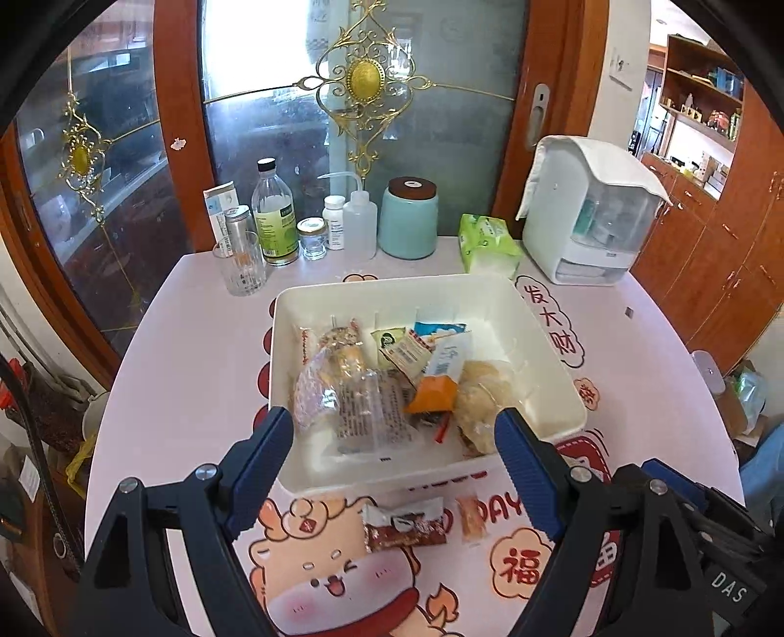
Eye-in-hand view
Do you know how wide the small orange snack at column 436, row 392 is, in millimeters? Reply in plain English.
Measured across, the small orange snack at column 436, row 392 comes to 40 millimeters.
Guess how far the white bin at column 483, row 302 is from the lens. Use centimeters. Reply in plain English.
Measured from the camera, the white bin at column 483, row 302 is 43.9 centimeters away.
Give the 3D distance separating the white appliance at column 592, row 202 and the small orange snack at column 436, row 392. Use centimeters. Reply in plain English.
Measured in 3D, the distance from the white appliance at column 592, row 202 to the small orange snack at column 436, row 392 is 43.7 centimeters.
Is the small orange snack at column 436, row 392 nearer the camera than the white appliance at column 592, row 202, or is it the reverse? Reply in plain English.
Comparing the small orange snack at column 436, row 392 and the white appliance at column 592, row 202, the smaller distance from the camera belongs to the small orange snack.
